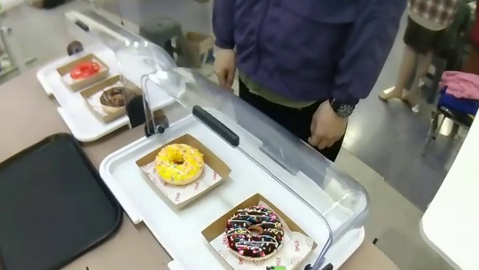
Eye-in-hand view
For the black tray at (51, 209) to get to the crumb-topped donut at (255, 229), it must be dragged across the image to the right.
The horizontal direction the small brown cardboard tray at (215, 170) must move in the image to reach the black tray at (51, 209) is left.
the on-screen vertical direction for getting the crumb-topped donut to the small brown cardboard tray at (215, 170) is up
